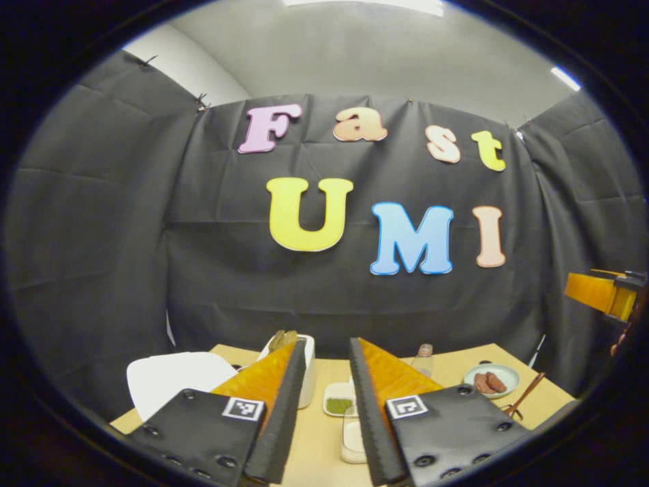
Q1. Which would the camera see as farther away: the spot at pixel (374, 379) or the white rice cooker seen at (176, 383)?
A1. The white rice cooker seen at (176, 383).

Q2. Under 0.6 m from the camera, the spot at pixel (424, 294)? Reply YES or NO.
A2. NO.

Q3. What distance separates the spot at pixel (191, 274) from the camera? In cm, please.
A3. 83.2 cm.

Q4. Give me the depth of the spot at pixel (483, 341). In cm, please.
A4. 74.8 cm.

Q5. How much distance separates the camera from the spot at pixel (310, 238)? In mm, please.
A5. 848 mm.

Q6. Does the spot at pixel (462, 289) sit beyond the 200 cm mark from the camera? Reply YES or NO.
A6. NO.

